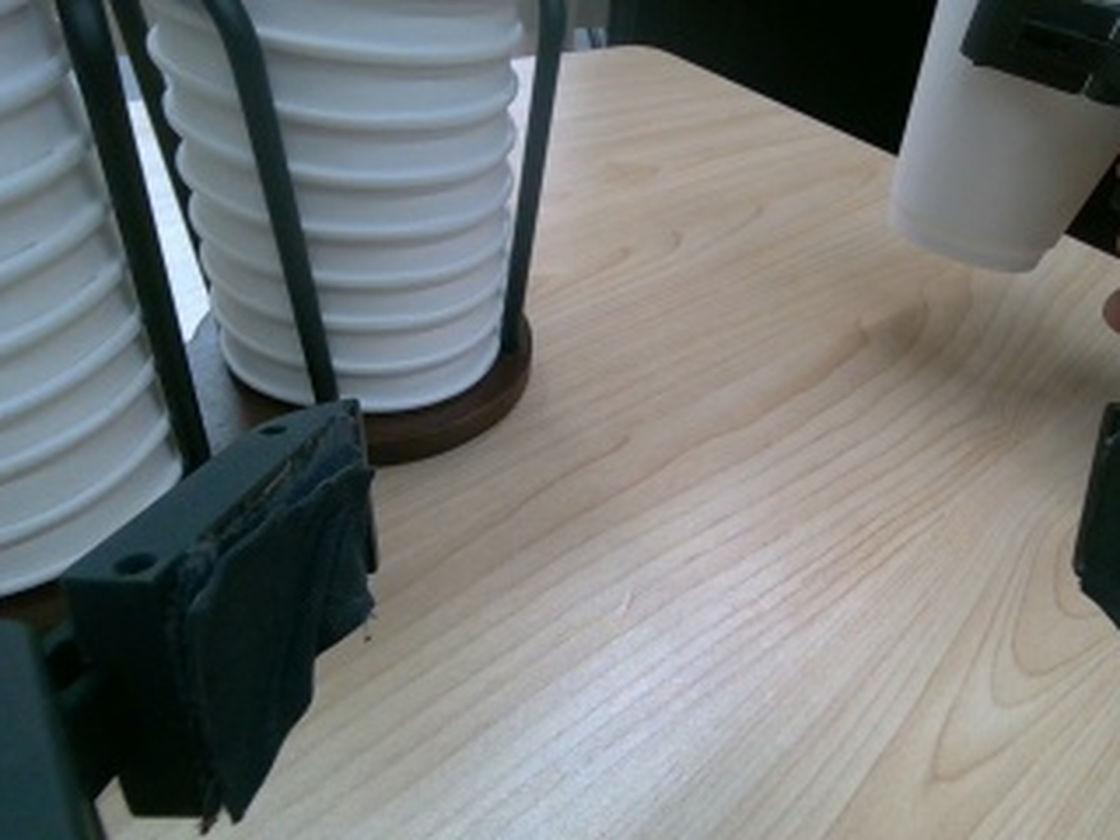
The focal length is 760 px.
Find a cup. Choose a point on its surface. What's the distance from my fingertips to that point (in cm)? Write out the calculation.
Where the fingertips would meet: at (711, 470), depth ≈ 11.4 cm
Cup: at (1009, 145), depth ≈ 24.2 cm
Forward = object depth - fingertip depth = 24.2 - 11.4 = 12.8 cm
Right of the fingertips ≈ 10.7 cm
Down from the fingertips ≈ -9.6 cm
Total distance = √(forward² + right² + down²) = √(12.8² + 10.7² + (-9.6)²) = 19.2 cm
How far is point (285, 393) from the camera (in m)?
0.218
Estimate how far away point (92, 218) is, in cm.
14.5
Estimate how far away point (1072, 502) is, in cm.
25.8
